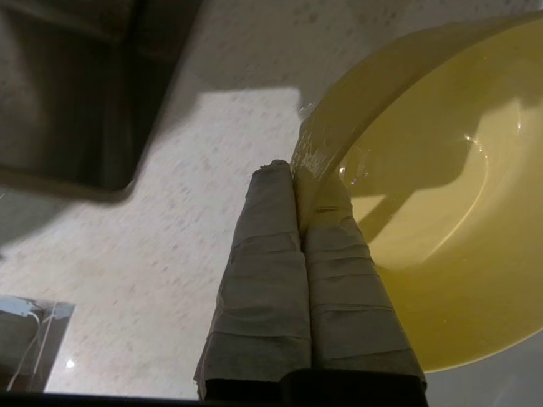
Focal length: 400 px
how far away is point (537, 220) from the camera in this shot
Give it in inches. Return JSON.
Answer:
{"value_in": 7}
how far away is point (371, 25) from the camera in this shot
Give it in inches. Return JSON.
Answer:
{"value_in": 9}
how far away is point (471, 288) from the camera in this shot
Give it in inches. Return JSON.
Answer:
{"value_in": 7}
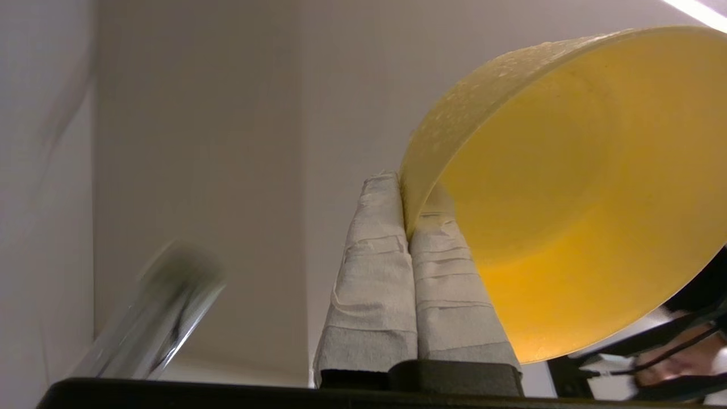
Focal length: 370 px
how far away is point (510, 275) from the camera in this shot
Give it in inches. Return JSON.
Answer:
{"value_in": 8}
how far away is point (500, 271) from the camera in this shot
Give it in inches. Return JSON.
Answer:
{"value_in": 8}
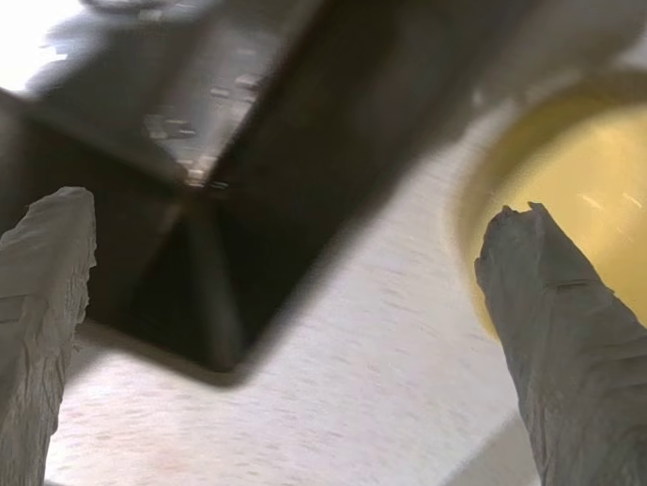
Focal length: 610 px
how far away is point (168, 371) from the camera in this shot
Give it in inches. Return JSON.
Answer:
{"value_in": 12}
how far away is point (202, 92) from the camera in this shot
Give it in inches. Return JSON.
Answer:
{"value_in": 18}
